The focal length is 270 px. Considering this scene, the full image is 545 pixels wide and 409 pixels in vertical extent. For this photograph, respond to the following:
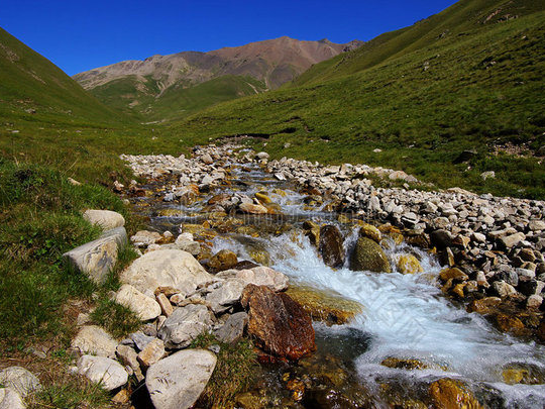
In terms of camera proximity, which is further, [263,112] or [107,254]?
[263,112]

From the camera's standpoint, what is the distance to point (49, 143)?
67.3 ft

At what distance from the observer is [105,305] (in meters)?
4.74

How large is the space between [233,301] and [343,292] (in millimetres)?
3731

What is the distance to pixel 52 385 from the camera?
11.0 ft

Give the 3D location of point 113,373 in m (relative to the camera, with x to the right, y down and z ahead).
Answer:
(-2.16, 2.30, 3.82)

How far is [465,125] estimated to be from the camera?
20.1 metres

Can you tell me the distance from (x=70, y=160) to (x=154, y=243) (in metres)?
10.2

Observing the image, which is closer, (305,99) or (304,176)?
(304,176)

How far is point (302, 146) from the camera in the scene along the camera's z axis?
29875mm

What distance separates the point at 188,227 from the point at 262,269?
4.47 meters

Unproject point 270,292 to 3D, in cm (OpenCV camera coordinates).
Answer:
(-2, 195, 603)

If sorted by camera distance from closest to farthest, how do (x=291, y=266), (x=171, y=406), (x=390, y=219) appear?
(x=171, y=406)
(x=291, y=266)
(x=390, y=219)

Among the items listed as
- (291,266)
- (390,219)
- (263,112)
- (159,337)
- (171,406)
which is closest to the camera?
(171,406)

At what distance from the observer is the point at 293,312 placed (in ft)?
19.6

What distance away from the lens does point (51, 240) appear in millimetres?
5372

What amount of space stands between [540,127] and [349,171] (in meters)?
11.6

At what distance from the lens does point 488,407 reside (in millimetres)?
4293

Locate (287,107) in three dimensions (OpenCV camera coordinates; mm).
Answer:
(3054, -19246, 53855)

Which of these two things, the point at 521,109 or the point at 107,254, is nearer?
the point at 107,254

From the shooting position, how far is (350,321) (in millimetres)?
6572

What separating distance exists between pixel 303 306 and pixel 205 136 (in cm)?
4257

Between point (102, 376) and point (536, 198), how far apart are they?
16.5 metres
